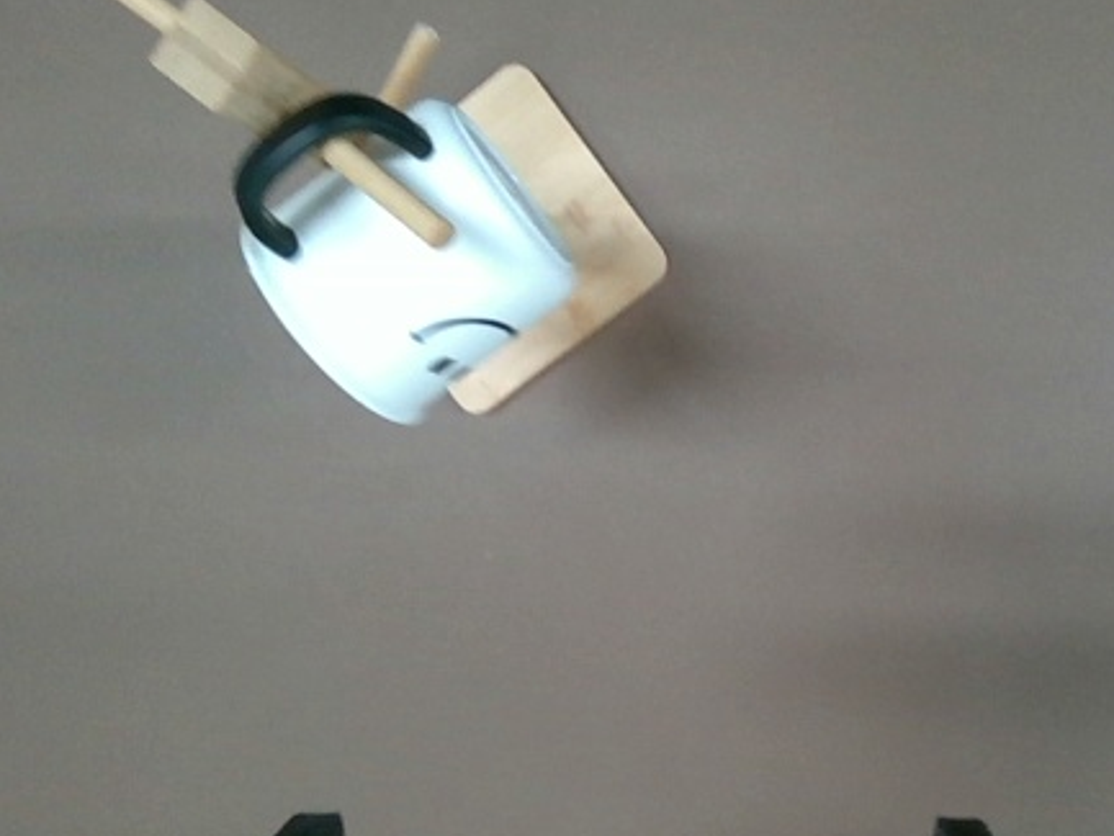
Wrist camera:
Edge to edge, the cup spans nine centimetres.
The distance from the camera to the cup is thirty-three centimetres.
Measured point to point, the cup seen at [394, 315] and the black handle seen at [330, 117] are six centimetres apart.
